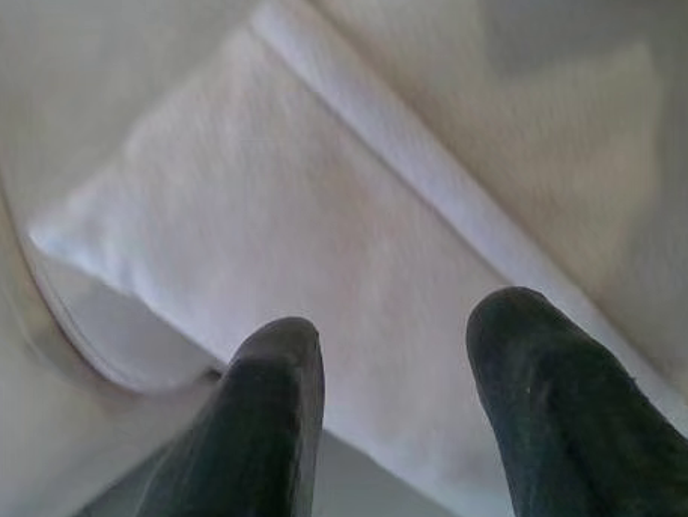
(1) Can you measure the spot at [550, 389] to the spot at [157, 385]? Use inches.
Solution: ~12.7 in
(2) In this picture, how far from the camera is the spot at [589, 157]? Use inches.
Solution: ~8.5 in
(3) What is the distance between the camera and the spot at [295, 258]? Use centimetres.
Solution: ~21.9 cm
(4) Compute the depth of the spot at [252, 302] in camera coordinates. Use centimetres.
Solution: ~22.7 cm
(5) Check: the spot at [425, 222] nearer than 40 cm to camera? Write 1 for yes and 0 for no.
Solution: 1
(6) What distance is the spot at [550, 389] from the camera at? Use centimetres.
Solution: ~7.2 cm
